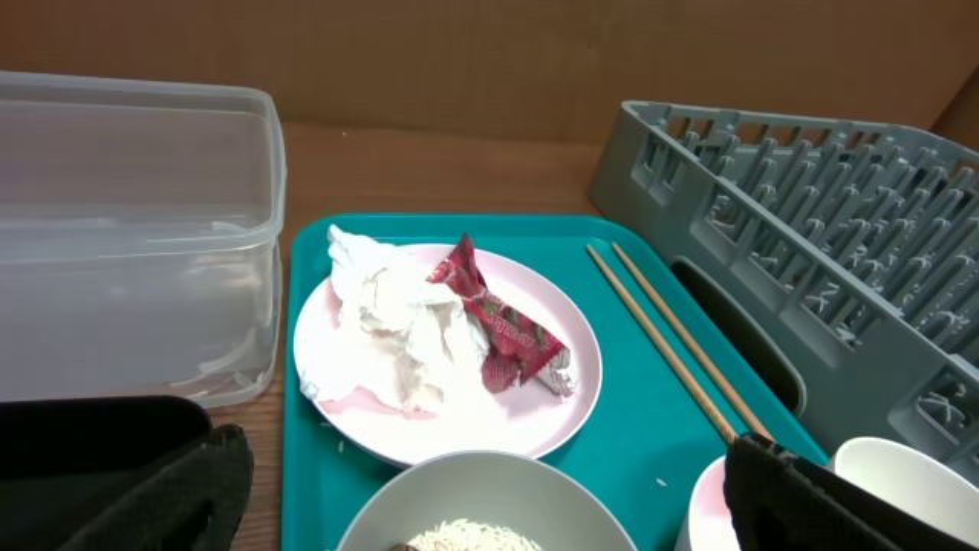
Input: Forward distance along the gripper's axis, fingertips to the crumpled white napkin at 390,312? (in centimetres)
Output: Around 18.6 cm
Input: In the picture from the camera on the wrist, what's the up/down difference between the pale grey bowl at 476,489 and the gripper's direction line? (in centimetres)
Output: Down by 10.7 cm
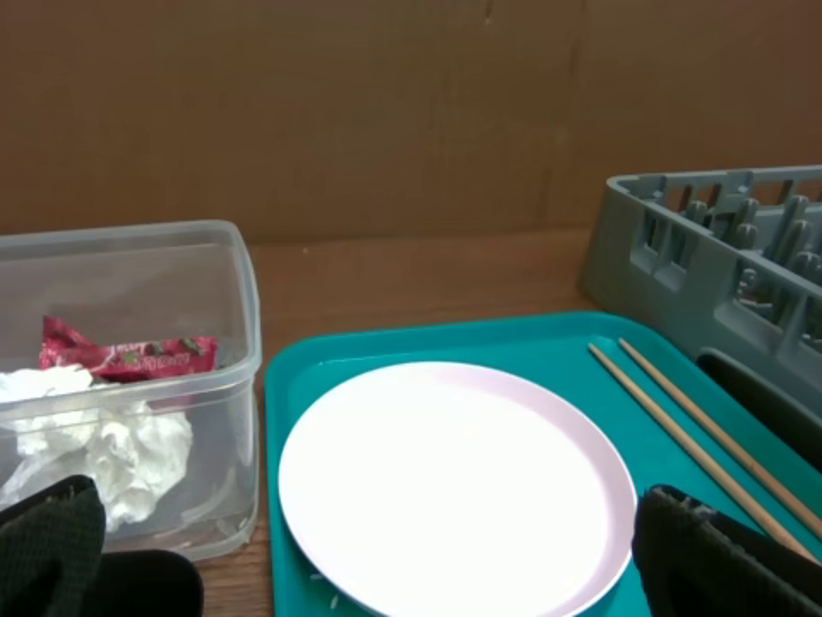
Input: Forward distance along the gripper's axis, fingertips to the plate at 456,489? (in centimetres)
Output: Around 16.0 cm
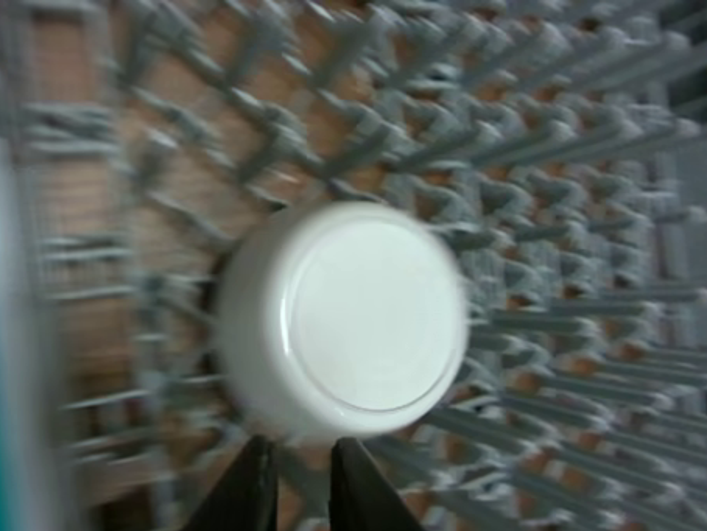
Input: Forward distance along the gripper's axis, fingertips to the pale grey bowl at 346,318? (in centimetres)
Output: Around 10.6 cm
